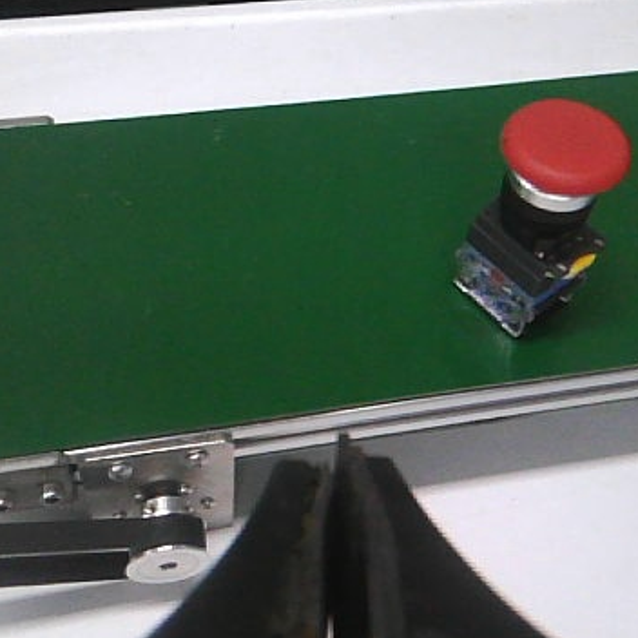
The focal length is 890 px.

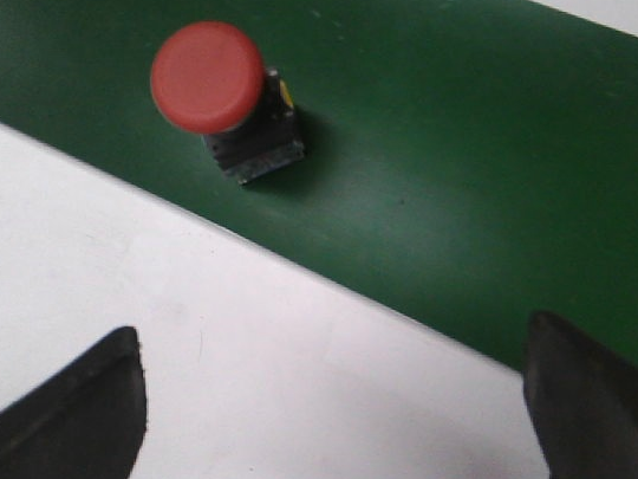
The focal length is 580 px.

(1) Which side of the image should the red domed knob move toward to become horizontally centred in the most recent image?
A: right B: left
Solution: A
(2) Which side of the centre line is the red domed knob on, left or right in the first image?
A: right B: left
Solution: A
